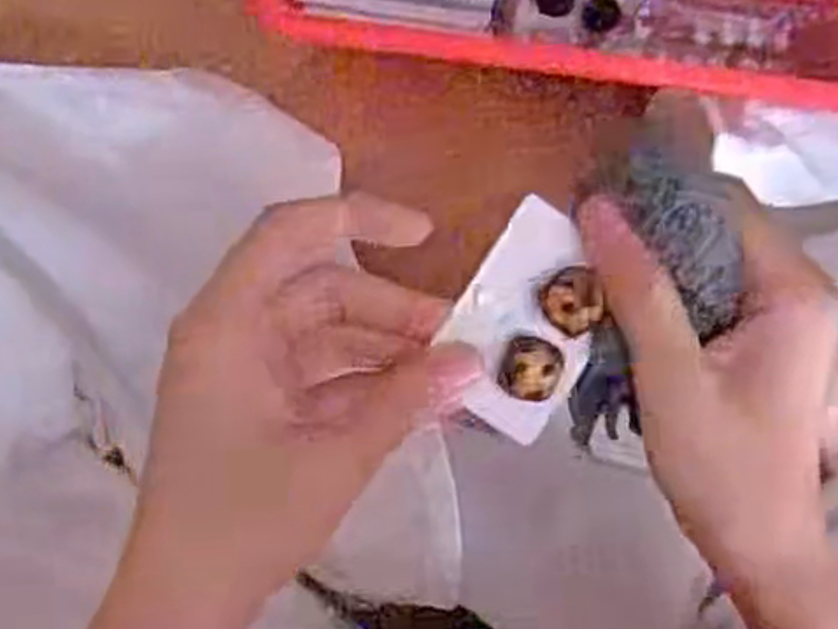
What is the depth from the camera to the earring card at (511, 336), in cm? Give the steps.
Edge pixels: (571, 217), (470, 419)
Real size parallel to the image plane ≈ 6.8 cm
Size in pixels = √((571 − 470)² + (419 − 217)²) = 226 px
Focal length ≈ 1130 px
Depth = focal length × real size / size in pixels = 1130 × 6.8 / 226 = 34.0 cm
